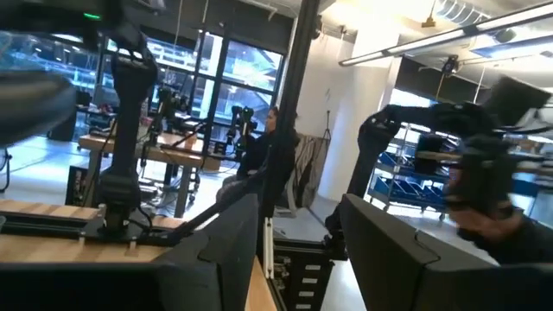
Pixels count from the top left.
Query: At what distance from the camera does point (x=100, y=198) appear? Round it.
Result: 65 centimetres
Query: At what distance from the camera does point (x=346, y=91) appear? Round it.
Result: 468 centimetres
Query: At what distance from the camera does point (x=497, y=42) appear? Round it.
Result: 341 centimetres
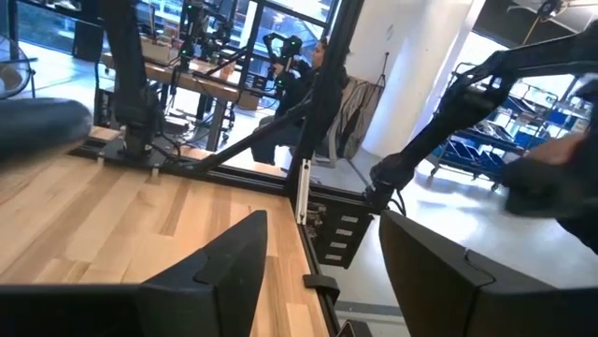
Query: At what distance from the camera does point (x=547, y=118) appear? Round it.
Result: 467 centimetres
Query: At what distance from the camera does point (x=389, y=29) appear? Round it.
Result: 418 centimetres
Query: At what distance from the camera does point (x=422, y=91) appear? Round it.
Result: 434 centimetres
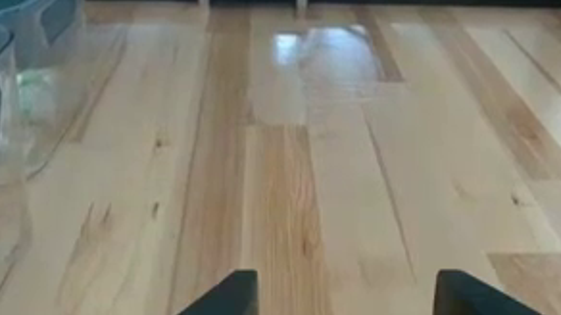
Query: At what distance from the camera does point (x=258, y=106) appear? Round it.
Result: 50 centimetres
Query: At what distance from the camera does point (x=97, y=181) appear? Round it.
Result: 40 centimetres
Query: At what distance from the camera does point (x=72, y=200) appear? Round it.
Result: 38 centimetres
